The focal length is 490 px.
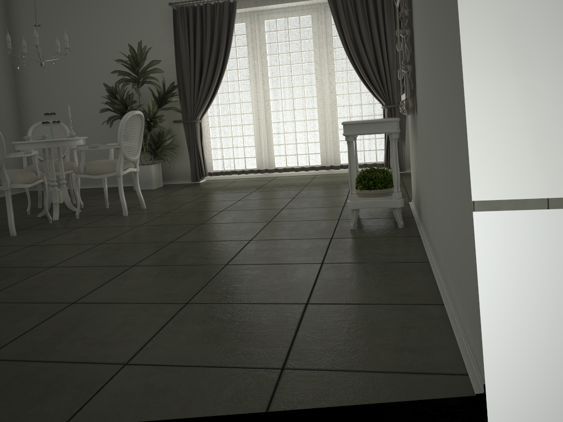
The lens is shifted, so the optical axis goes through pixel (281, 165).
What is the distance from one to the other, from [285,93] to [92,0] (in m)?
3.37

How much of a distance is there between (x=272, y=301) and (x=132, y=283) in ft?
2.97

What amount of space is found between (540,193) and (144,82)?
5.06 m

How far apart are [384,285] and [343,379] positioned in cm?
89

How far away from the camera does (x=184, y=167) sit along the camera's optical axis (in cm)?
745

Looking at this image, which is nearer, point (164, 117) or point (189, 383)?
point (189, 383)

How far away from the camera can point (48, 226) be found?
4681 mm

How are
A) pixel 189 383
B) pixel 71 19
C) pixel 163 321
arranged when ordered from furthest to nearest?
pixel 71 19 > pixel 163 321 > pixel 189 383

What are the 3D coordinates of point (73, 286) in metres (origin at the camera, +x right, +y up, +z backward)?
(-1.18, -0.68, -2.75)

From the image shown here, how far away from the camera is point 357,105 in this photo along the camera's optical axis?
684 cm

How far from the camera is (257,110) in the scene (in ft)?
23.2

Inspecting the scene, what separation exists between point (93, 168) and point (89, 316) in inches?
113

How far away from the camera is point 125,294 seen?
2543 millimetres

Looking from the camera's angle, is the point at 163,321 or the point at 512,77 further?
the point at 512,77

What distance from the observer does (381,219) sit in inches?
153

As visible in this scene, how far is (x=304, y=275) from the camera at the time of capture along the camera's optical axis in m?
2.64

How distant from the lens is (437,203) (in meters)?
2.43

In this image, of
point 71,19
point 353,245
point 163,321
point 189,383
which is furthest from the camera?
point 71,19

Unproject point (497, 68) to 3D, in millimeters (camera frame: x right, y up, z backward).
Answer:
(1880, 843, -4228)

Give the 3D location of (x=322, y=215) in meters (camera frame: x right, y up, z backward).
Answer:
(0.36, -0.44, -4.24)

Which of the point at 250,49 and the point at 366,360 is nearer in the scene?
the point at 366,360

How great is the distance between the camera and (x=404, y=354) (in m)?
1.69

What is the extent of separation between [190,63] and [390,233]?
4.56m
